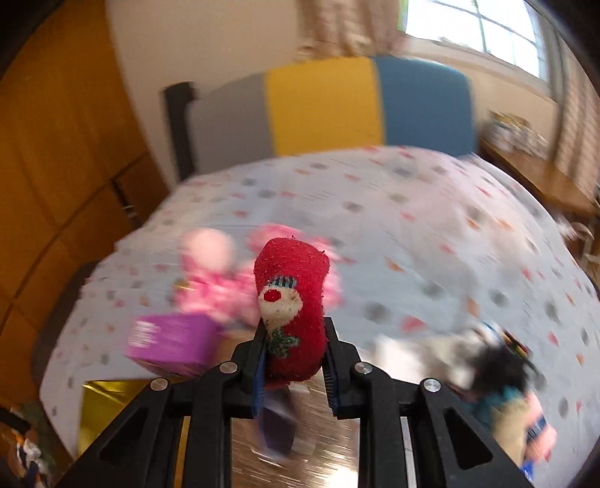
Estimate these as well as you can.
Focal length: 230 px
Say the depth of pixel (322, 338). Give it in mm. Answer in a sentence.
The distance from the camera to pixel (322, 338) is 93 mm.

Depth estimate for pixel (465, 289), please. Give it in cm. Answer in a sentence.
The range from the camera to pixel (465, 289) is 28.2 cm.

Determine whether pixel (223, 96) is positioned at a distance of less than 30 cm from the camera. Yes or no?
no

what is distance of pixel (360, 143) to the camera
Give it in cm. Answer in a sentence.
In camera coordinates, pixel (360, 143) has a depth of 68.2 cm.

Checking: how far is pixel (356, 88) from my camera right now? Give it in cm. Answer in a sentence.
Pixel (356, 88) appears at a camera distance of 57.7 cm.

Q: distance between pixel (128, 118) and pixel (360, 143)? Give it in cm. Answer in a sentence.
Pixel (360, 143) lies at a distance from pixel (128, 118) of about 127.0 cm.

